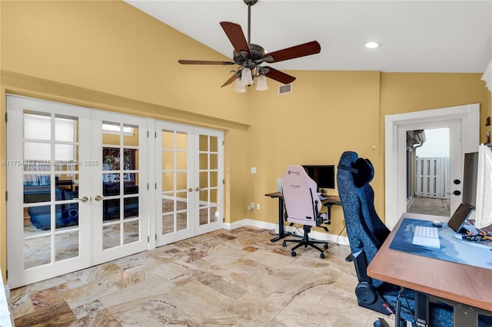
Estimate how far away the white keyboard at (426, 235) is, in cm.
165.9
